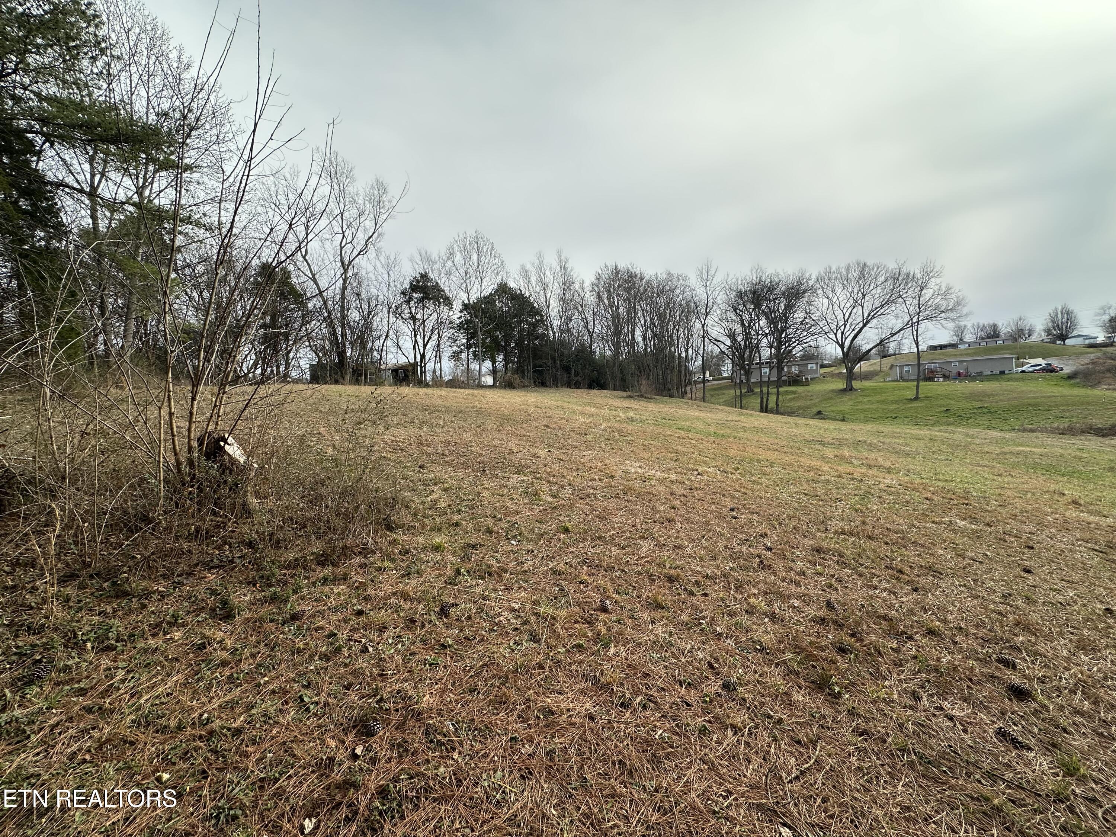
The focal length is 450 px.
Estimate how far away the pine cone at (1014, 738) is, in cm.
207.2
